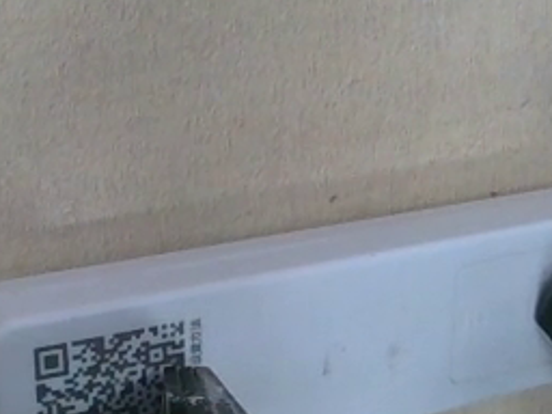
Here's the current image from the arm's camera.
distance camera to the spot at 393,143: 18.8 cm
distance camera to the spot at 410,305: 16.8 cm
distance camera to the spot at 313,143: 17.8 cm
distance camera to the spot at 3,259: 15.1 cm
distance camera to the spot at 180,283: 14.8 cm
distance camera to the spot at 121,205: 16.0 cm
